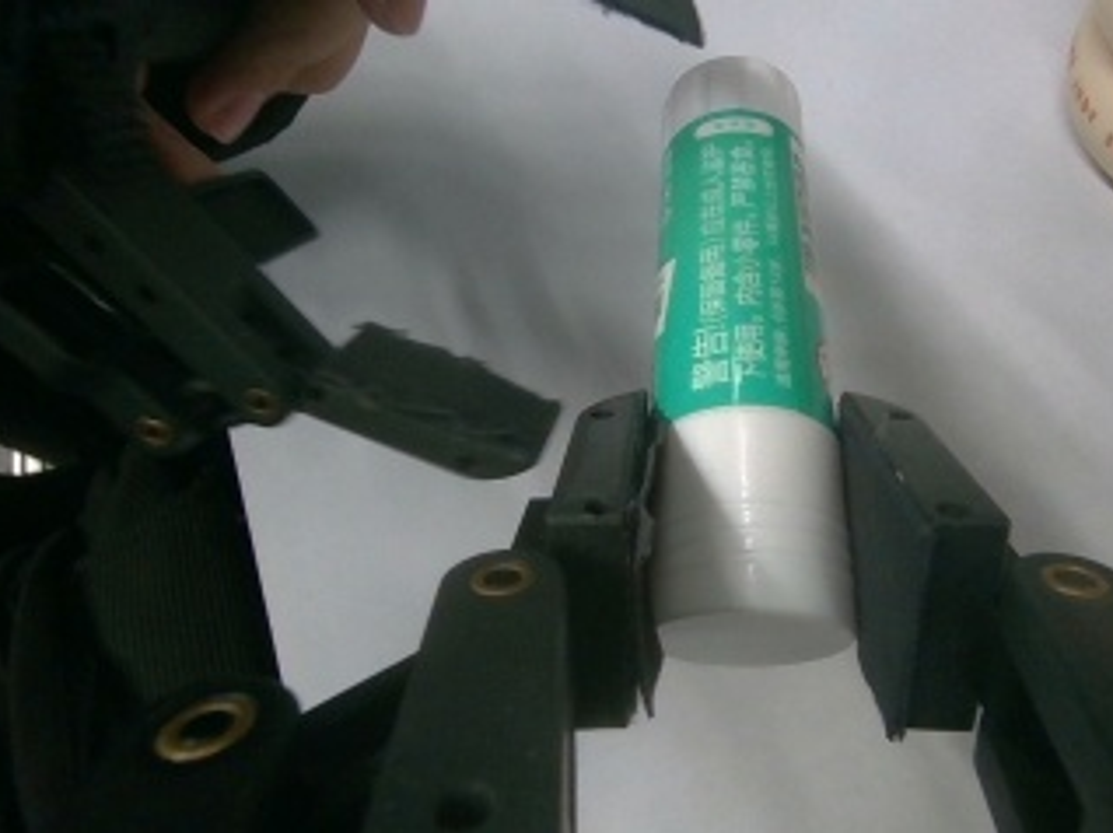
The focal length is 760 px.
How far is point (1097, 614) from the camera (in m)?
0.063
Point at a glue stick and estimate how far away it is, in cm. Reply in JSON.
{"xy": [754, 586], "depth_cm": 7.2}
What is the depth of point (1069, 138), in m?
0.218
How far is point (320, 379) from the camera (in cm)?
12.5
